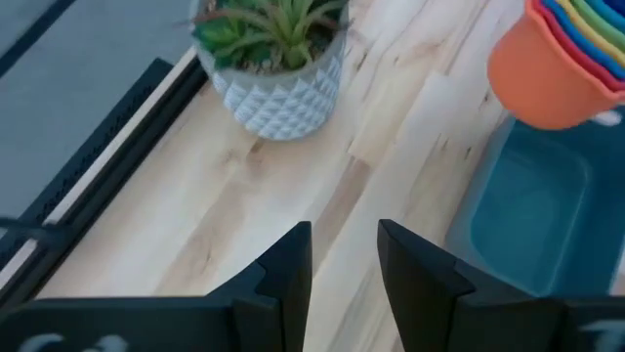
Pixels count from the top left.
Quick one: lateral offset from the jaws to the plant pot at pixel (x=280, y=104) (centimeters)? left: 4.1
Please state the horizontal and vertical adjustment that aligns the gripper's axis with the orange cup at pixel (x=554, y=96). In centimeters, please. right: 13.7, then up: 3.7
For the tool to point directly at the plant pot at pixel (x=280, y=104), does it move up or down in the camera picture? up
